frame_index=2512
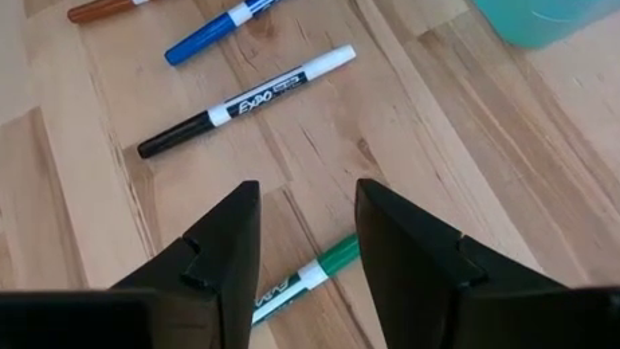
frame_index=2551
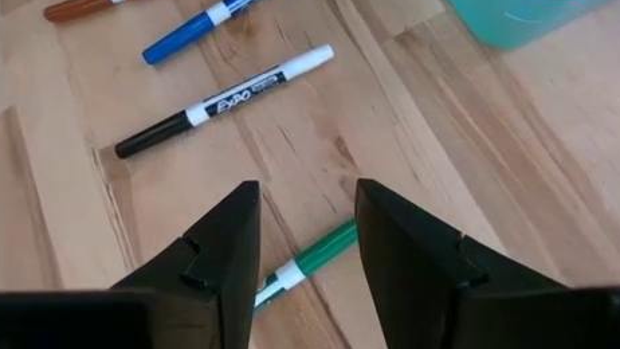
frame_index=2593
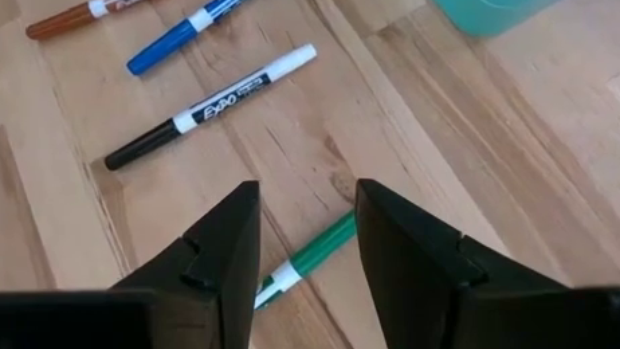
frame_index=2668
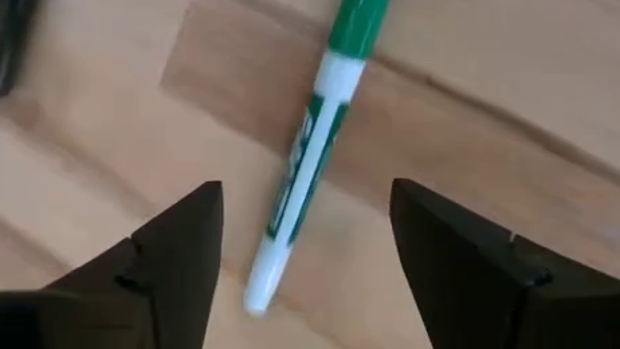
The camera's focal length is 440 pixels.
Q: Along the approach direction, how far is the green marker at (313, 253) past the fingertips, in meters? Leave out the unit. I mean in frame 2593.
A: 0.084
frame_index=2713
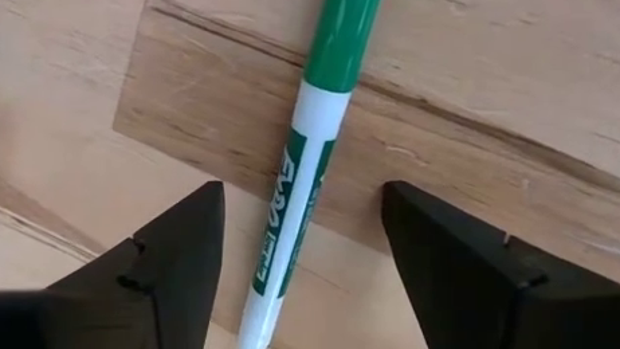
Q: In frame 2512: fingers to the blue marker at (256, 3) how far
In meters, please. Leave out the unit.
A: 0.178
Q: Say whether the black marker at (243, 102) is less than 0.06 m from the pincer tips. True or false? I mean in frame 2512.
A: False
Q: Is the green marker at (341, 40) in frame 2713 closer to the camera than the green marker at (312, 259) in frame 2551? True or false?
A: True
